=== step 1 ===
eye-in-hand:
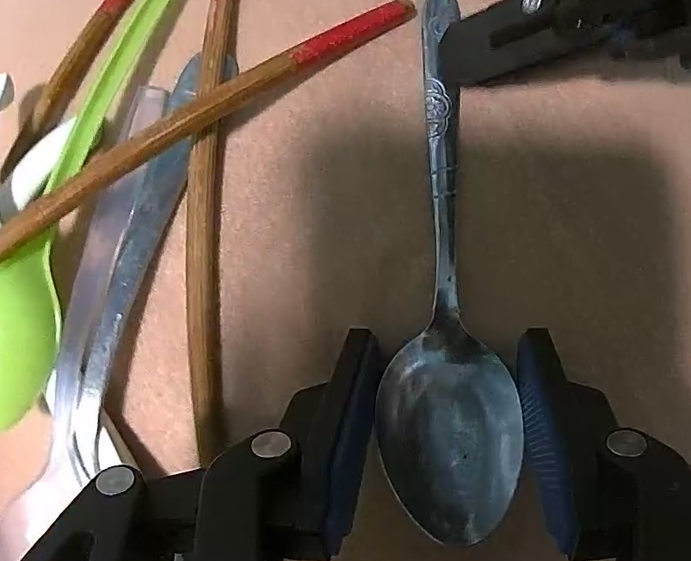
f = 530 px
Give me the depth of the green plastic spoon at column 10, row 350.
Roughly 4.0 inches from the viewpoint.
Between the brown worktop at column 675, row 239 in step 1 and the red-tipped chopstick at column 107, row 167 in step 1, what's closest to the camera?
The red-tipped chopstick is closest.
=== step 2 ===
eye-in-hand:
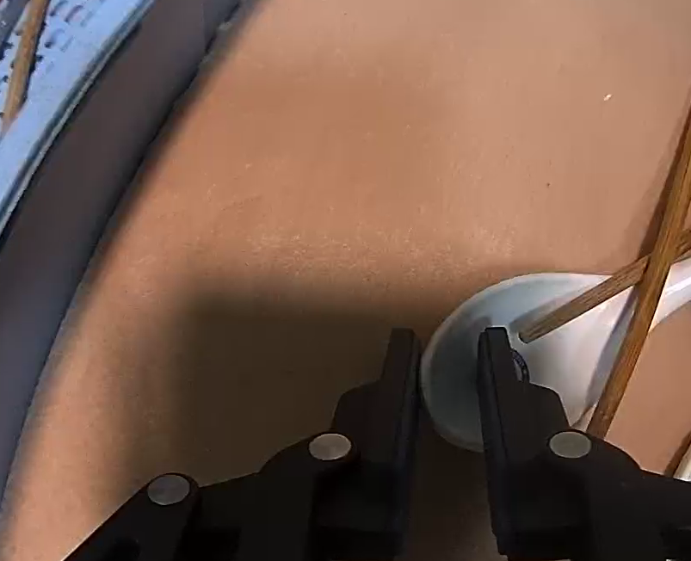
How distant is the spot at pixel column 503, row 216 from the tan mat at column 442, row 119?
I get 1.4 inches.
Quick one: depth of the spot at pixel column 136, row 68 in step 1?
Roughly 5.7 inches from the viewpoint.
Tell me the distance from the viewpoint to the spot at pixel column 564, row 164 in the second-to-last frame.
Somewhere near 5.6 inches.
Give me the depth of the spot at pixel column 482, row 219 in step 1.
The spot at pixel column 482, row 219 in step 1 sits about 5.4 inches away.
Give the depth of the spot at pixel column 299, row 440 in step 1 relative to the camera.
The camera is 3.4 inches from the spot at pixel column 299, row 440 in step 1.
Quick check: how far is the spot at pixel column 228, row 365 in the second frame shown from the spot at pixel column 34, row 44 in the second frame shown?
Looks like 6.0 inches.
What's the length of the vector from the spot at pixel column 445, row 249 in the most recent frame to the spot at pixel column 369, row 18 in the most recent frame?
About 3.3 inches apart.
